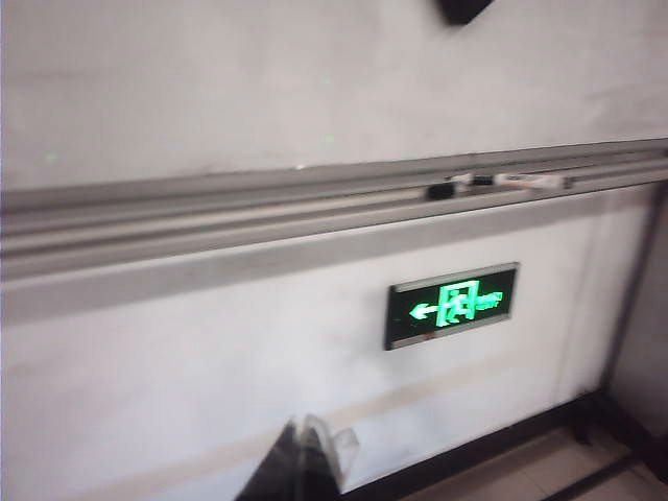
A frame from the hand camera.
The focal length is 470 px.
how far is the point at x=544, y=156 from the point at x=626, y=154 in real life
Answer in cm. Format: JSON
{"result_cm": 18.4}
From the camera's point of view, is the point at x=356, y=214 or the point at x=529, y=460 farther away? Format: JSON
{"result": "point at x=529, y=460"}
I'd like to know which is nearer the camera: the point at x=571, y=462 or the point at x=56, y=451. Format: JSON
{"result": "point at x=56, y=451"}
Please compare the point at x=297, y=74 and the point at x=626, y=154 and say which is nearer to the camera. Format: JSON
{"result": "point at x=297, y=74"}
